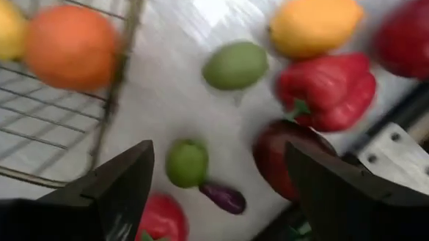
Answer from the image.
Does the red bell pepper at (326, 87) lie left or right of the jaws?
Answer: Right.
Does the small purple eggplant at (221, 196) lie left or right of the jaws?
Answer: Right.
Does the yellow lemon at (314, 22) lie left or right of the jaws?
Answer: Right.
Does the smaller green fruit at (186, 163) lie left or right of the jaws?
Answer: Left.
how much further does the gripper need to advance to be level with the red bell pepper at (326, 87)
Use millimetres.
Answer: About 90mm, forward only.
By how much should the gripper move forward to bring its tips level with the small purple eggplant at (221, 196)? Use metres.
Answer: Close to 0.106m.
